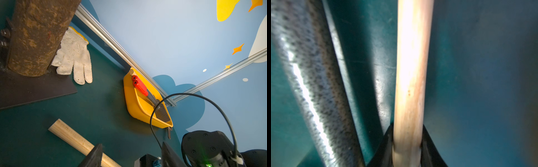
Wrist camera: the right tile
Prompt: Estimate the distance from the camera to the spot at (x=437, y=82).
Response: 7.9 cm

Prompt: I'm wondering how far the spot at (x=355, y=19) is from the grey shaft near (x=310, y=81).
Response: 4.5 cm

Prompt: I'd like the distance from the camera to the grey shaft near (x=310, y=81).
Response: 4.9 cm

Prompt: Distance between the spot at (x=386, y=84) and the spot at (x=452, y=111) please
Response: 6.5 cm

Prompt: From the camera's point of view, is the spot at (x=366, y=153) or the spot at (x=345, y=48) farther away?
Response: the spot at (x=366, y=153)

Prompt: distance camera the spot at (x=465, y=6)
Response: 6.2 cm

Prompt: Which is nearer to us in this shot, the spot at (x=355, y=19) or the spot at (x=452, y=111)?
Response: the spot at (x=355, y=19)

Prompt: Less than 4.6 cm from the camera: is that where the spot at (x=386, y=84) is? Answer yes or no.
Response: no

